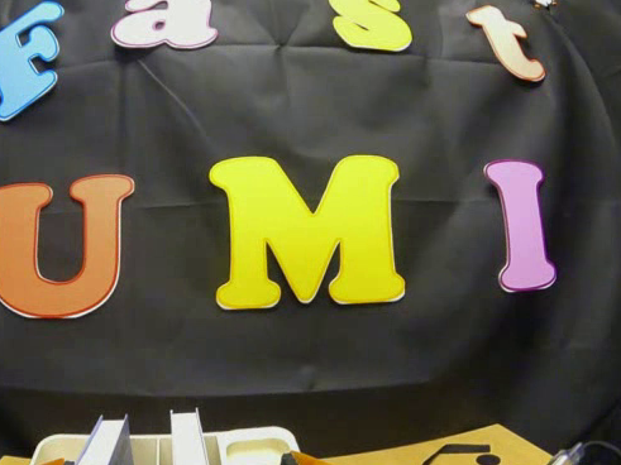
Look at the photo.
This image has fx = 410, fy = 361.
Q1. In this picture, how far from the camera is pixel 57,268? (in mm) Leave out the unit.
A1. 558

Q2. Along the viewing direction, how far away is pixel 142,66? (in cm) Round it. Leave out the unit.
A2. 65

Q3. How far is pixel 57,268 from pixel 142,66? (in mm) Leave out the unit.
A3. 457

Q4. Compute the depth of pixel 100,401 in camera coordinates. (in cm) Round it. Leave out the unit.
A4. 54

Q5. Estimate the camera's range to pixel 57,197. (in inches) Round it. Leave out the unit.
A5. 23

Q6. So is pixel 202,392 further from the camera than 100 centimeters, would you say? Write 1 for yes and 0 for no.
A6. 0

